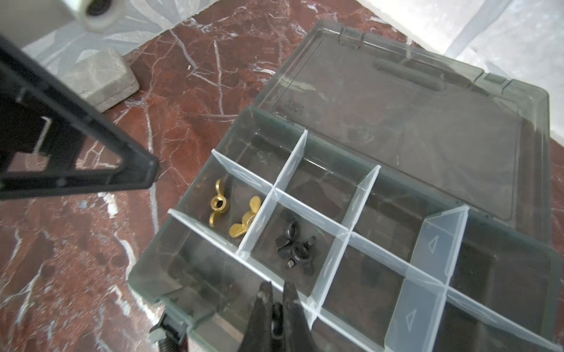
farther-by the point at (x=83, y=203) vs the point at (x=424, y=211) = 47mm.
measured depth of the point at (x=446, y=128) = 245mm.
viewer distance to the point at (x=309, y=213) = 184mm.
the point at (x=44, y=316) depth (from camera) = 211mm.
